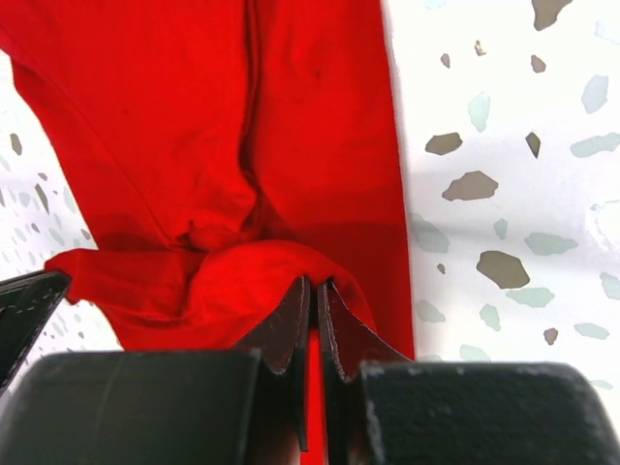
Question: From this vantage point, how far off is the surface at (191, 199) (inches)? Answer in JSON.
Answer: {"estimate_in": 8.3}

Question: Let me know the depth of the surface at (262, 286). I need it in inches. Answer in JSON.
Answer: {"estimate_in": 7.4}

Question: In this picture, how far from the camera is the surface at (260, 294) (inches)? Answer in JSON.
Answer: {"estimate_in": 7.6}

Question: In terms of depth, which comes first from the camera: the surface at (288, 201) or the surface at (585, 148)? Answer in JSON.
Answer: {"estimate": "surface at (585, 148)"}

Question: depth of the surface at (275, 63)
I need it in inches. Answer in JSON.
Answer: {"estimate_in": 6.5}

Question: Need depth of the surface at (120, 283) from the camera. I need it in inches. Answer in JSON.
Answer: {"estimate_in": 9.2}

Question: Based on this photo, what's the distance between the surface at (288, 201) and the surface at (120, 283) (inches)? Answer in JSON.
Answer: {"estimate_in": 5.0}

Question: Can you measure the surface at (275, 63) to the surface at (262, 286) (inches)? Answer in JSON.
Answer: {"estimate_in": 4.0}

